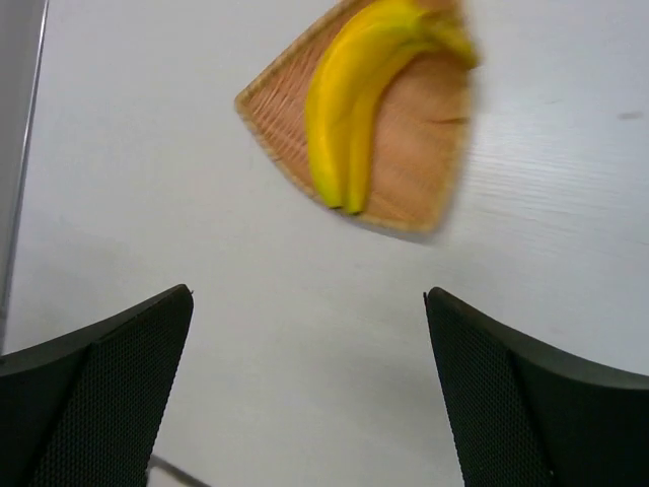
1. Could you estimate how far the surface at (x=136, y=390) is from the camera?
approximately 108 millimetres
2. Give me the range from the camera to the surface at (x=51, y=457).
approximately 75 millimetres
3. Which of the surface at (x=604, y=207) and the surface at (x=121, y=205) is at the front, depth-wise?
the surface at (x=604, y=207)
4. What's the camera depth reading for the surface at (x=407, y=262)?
approximately 379 millimetres
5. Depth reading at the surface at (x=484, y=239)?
approximately 353 millimetres
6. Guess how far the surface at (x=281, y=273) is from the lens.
approximately 428 millimetres
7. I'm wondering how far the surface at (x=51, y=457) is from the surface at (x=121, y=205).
approximately 494 millimetres
